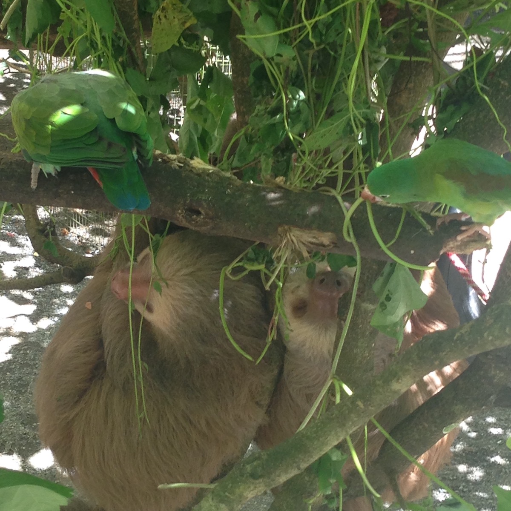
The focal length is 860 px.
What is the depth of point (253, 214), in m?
1.089
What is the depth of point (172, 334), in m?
1.554
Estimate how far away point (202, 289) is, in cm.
155.4
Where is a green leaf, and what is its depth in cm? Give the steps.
Position in the image: (396, 299)
Opposite edges: (388, 335), (402, 265)
Span in pixels = sqrt((402 - 388)^2 + (335 - 265)^2) = 71 px
Actual span ≈ 9.0 cm
Depth = focal length * actual span / span in pixels = 860 * 9.0 / 71 = 109.0 cm
